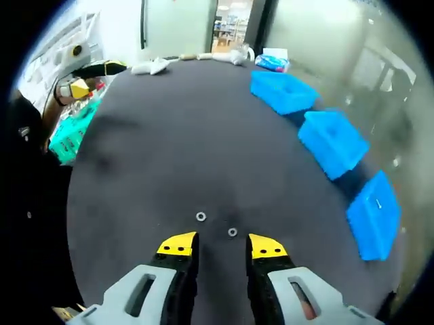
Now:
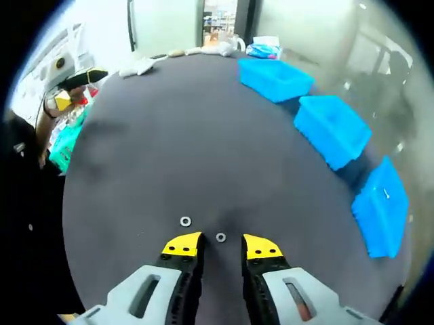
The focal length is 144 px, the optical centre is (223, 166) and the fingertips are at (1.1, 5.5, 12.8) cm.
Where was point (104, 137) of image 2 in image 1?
[114, 132]
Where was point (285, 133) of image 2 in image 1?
[289, 144]
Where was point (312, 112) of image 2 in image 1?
[316, 126]
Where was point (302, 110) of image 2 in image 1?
[307, 124]
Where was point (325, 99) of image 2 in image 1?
[328, 115]
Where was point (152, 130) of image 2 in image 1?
[165, 130]
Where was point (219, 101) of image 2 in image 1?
[230, 109]
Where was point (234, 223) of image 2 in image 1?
[240, 222]
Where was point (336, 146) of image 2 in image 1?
[334, 158]
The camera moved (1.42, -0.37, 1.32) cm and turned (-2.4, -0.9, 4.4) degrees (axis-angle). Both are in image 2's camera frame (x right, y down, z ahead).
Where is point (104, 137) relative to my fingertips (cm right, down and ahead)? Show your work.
Match in image 1: (114, 132)
Lens distortion: too large to triangulate
Depth ≈ 17.9 cm
Right of the camera ≈ -20.4 cm
Down from the camera ≈ -5.0 cm
From the fingertips = (right, down, depth) - fingertips = (-20.4, -5.0, 17.9) - (1.1, 5.5, 12.8) = (-21.5, -10.5, 5.1) cm
Between the fingers? no
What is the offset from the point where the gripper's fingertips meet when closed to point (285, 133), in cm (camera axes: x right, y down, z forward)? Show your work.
Match in image 1: (289, 144)
Lens distortion: small
Without the rotation = (289, 144) rotated by (2.4, 0.9, -4.4) degrees = (290, 132)
Shift in x = 290 - 285 = 5 px, too small to triangulate
Depth ≈ 20.0 cm
Right of the camera ≈ 9.4 cm
Down from the camera ≈ -5.0 cm
From the fingertips = (right, down, depth) - fingertips = (9.4, -5.0, 20.0) - (1.1, 5.5, 12.8) = (8.3, -10.5, 7.2) cm
Between the fingers? no
